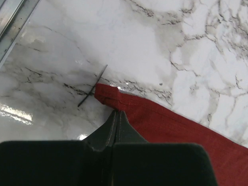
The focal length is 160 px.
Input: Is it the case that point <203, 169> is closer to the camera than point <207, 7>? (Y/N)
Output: Y
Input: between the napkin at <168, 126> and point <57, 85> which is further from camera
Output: The napkin at <168, 126>, it's more distant.
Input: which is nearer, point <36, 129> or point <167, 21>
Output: Point <36, 129>.
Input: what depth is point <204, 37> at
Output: Close to 192 mm.
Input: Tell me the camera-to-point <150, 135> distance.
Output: 193 mm, roughly.
